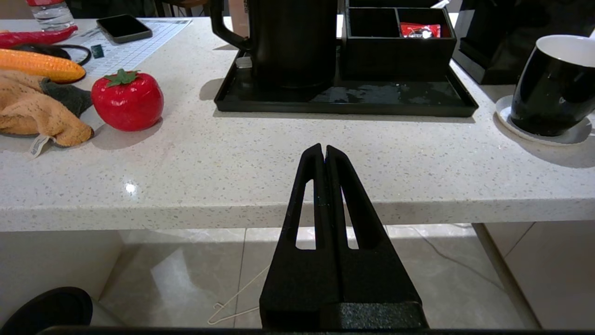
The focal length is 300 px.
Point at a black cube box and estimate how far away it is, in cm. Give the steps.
Position in the image: (383, 55)
Edge pixels: (342, 40), (456, 40)
Size in pixels = 456 - 342 = 114 px
Real size ≈ 17.0 cm
Depth = focal length · real size / size in pixels = 300 · 17.0 / 114 = 44.7 cm
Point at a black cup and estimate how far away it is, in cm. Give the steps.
Position in the image: (554, 92)
Edge pixels: (552, 35), (552, 136)
Size in pixels = 136 - 35 = 101 px
Real size ≈ 12.2 cm
Depth = focal length · real size / size in pixels = 300 · 12.2 / 101 = 36.2 cm
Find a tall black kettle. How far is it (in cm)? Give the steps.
Position in the image: (290, 43)
Edge pixels: (230, 43), (335, 43)
Size in pixels = 335 - 230 = 105 px
Real size ≈ 16.0 cm
Depth = focal length · real size / size in pixels = 300 · 16.0 / 105 = 45.7 cm
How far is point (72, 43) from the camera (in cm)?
63.4
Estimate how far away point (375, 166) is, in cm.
34.6
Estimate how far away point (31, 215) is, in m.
0.316
